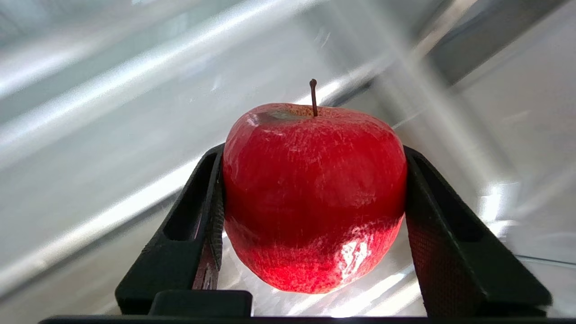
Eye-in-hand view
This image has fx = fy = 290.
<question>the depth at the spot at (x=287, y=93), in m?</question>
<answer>Depth: 0.296 metres.</answer>
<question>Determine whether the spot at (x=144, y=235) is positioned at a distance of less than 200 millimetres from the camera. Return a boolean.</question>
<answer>false</answer>
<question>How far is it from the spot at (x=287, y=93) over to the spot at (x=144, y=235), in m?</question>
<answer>approx 0.208 metres</answer>
